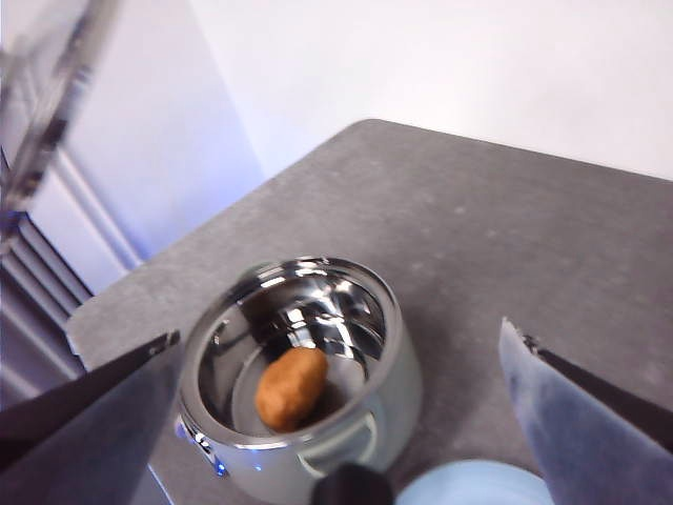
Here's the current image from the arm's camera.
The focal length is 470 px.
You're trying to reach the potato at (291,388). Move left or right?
left
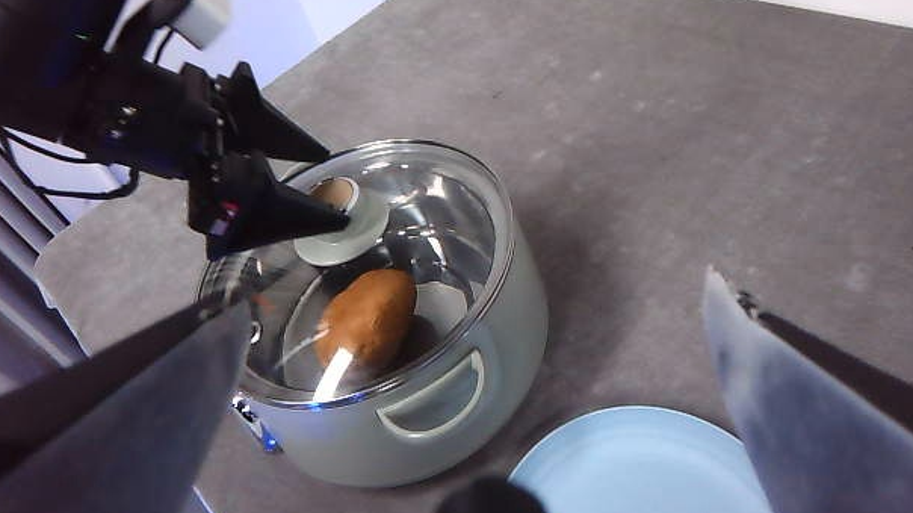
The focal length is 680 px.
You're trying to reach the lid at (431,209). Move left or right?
left
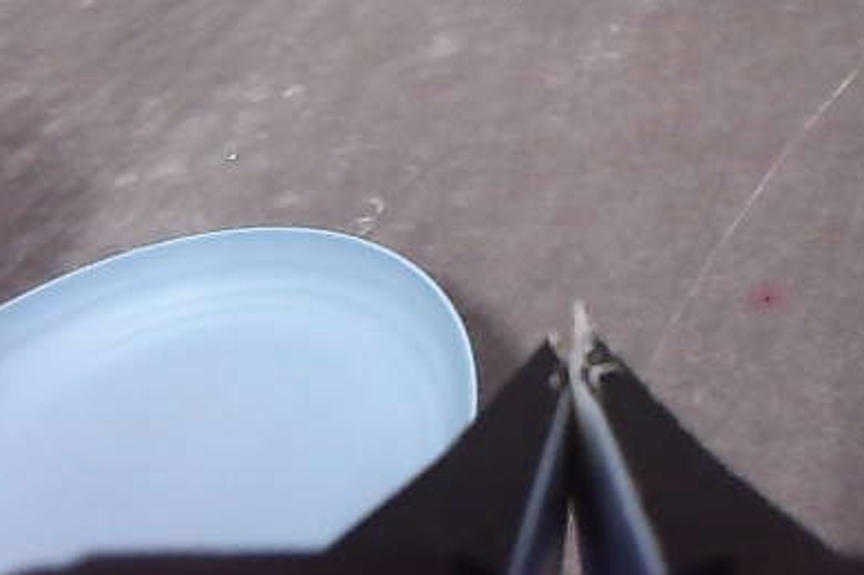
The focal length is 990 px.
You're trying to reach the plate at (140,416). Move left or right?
left
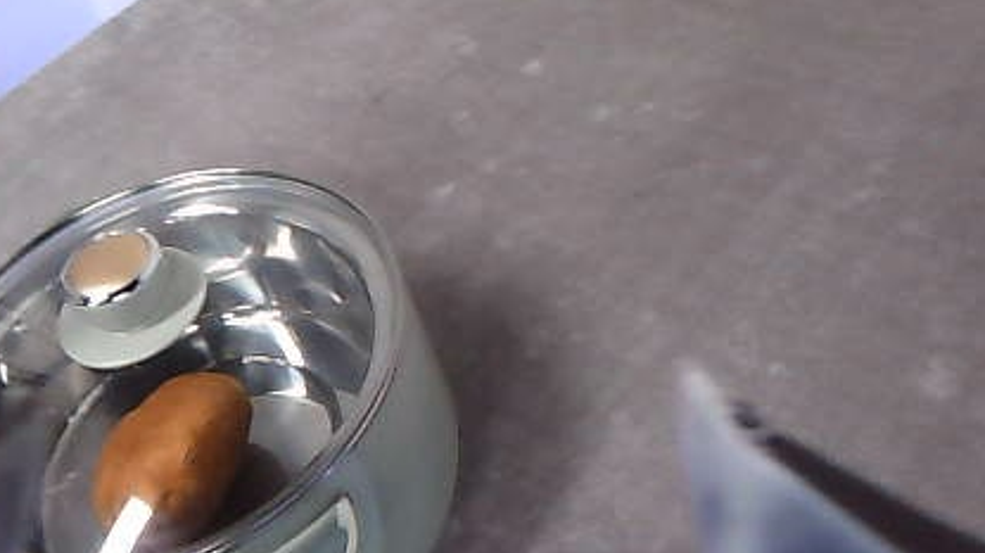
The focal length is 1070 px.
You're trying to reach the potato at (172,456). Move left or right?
left
